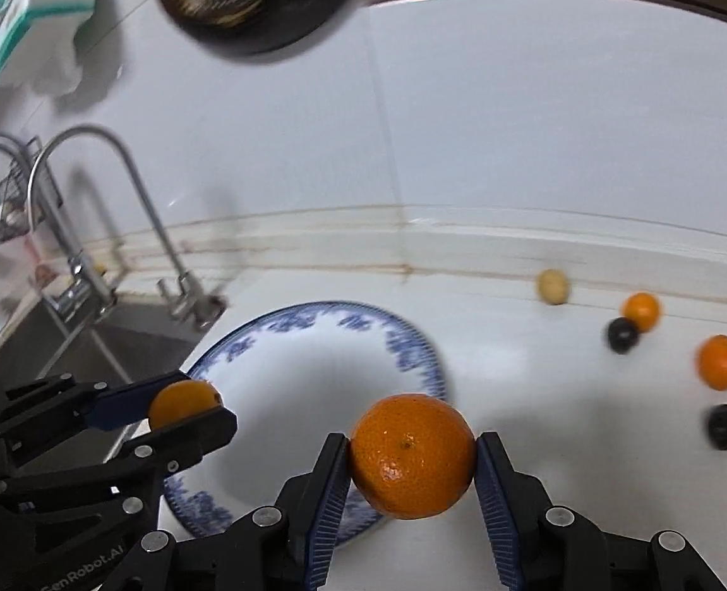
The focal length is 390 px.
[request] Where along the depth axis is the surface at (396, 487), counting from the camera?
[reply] Somewhere near 0.097 m.
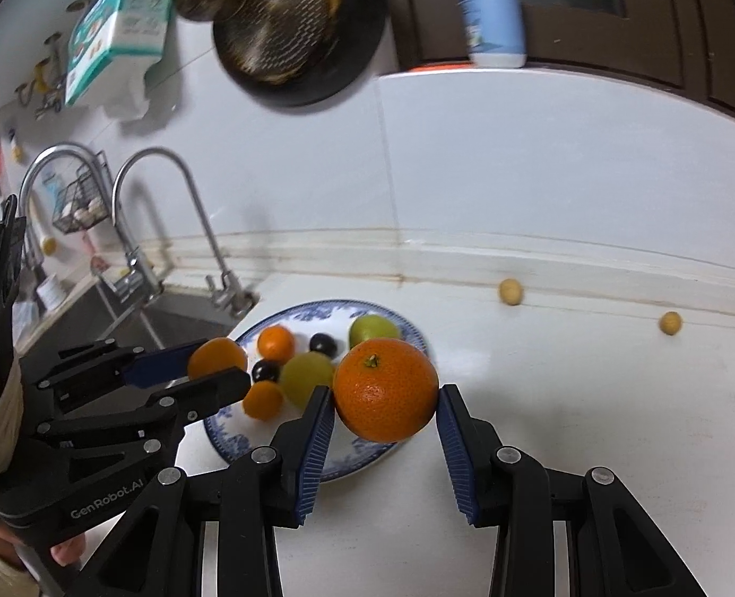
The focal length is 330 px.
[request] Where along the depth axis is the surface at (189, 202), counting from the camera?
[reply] Somewhere near 0.499 m.
